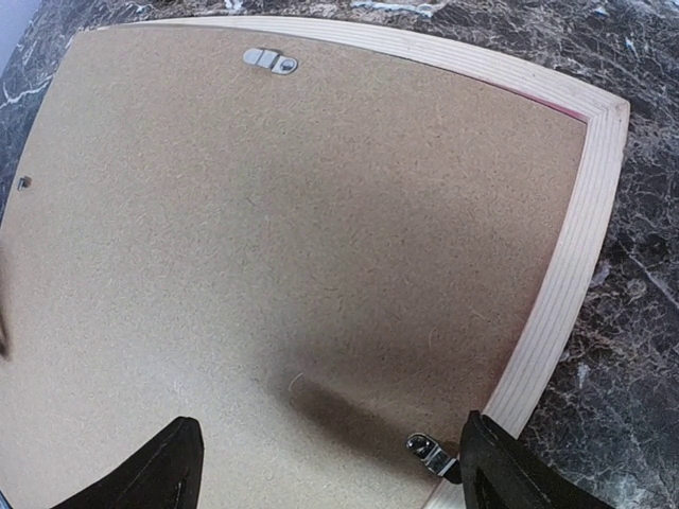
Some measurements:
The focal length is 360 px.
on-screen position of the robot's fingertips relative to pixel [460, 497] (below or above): Above
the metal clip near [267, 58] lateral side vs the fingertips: Left
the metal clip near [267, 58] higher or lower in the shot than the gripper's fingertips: Higher
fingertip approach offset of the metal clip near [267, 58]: 0.108 meters
